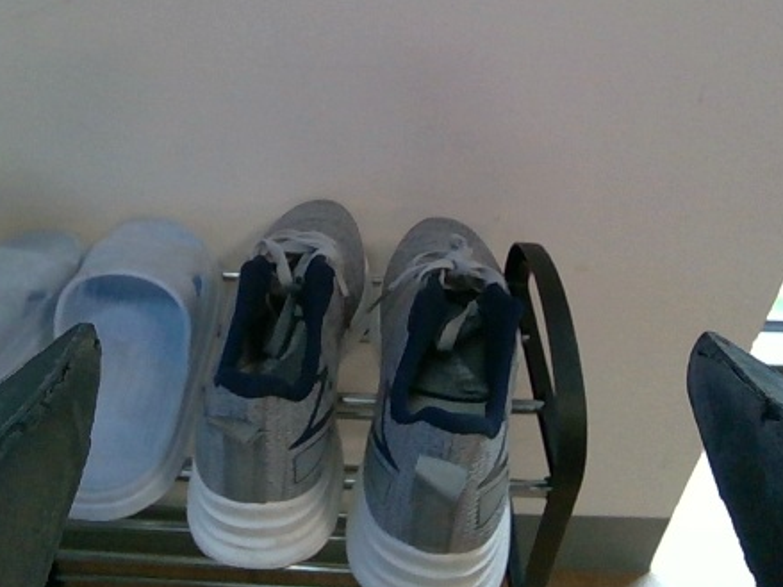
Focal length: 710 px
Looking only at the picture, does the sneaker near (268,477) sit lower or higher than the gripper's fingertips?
Lower.
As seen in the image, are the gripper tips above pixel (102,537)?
Yes.
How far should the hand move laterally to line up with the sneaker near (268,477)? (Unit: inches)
Left 1.7in.
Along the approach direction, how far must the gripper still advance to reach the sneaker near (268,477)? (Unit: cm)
15.8cm.
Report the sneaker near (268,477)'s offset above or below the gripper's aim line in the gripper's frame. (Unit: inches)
Down 9.1in.
